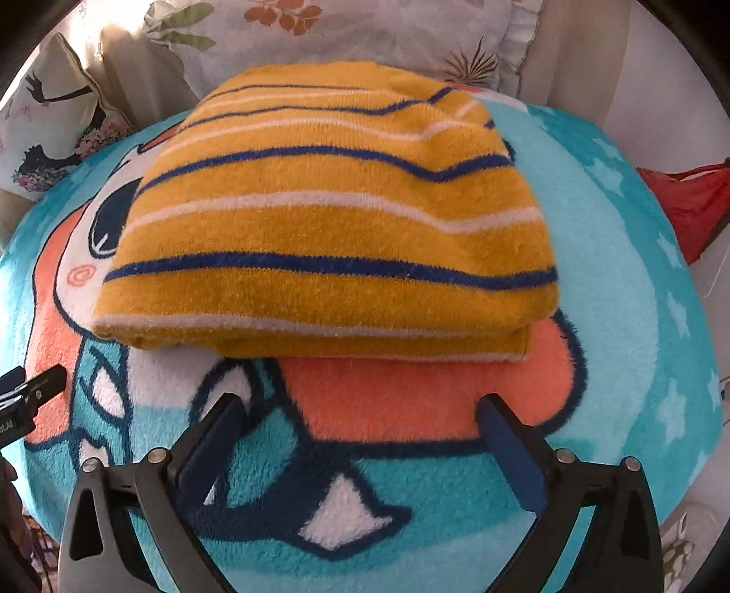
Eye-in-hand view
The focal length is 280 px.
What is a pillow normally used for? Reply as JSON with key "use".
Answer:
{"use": "resting the head"}
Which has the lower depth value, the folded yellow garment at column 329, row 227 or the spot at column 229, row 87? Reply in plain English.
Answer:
From the camera's viewpoint, the closer of the folded yellow garment at column 329, row 227 and the spot at column 229, row 87 is the folded yellow garment at column 329, row 227.
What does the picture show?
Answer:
A gripper camera looks down at a folded striped textile lying on a soft, cartoon-patterned surface with pillows behind it.
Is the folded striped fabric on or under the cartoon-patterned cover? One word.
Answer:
On
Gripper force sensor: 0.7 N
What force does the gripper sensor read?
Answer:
The gripper force sensor reads 0.7 N.
